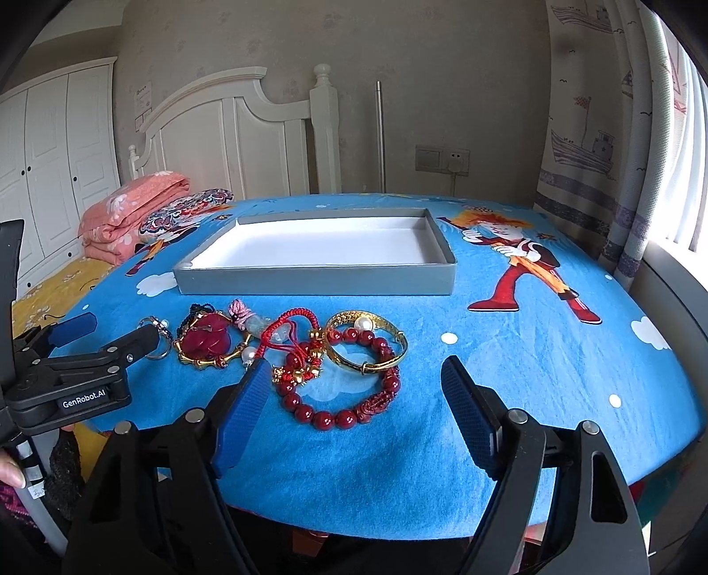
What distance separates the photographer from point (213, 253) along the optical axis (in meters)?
0.328

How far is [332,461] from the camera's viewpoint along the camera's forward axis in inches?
4.81

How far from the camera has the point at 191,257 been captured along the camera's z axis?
0.934ft

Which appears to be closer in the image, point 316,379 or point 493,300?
point 316,379

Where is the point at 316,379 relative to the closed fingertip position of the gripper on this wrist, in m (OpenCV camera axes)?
(-0.027, 0.020, 0.043)

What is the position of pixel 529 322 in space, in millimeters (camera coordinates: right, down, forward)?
(150, 26, 202)

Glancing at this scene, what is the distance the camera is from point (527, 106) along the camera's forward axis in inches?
22.28

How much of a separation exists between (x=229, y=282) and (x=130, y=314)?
0.144 meters

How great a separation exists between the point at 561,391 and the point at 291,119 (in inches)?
40.30

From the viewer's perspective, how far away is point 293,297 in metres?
0.253

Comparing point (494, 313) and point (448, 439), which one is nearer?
point (448, 439)

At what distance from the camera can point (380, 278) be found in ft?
0.772

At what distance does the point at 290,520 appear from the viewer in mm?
94

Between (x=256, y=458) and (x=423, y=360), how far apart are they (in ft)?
0.405

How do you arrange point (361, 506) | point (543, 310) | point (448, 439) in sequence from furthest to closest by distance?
point (543, 310) > point (448, 439) > point (361, 506)

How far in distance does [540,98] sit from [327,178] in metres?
0.775

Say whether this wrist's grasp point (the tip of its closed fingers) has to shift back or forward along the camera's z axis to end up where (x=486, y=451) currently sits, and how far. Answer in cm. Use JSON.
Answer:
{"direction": "back", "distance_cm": 6.7}

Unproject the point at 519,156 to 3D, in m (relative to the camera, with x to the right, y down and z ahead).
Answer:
(0.513, -0.427, 0.665)

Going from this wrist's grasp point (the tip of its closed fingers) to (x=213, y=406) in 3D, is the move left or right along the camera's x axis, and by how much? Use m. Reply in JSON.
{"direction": "left", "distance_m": 0.048}

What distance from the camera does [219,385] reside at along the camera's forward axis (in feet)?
0.543

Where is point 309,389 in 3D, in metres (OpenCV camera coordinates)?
(-0.030, 0.061, 0.165)

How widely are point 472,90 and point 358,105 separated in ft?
1.241

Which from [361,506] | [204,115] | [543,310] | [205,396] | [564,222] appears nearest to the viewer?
[361,506]

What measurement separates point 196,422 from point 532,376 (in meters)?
0.194

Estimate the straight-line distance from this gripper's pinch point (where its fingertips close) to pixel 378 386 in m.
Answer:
0.044

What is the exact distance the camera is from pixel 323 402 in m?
0.156

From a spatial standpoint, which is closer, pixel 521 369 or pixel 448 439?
pixel 448 439
